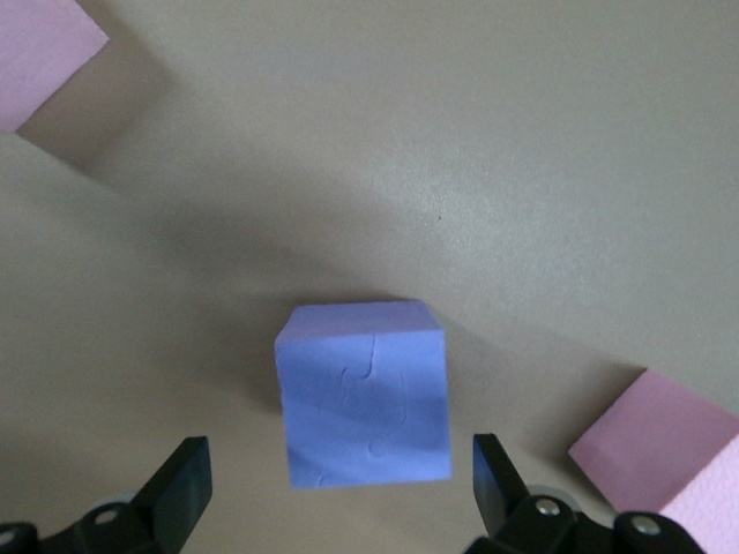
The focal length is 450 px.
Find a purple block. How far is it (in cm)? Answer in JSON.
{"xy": [360, 366], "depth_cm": 15.7}
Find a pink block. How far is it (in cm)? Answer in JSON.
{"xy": [661, 453], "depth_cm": 18.1}
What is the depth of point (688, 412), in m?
0.18
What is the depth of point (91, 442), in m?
0.22
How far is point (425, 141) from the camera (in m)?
0.20
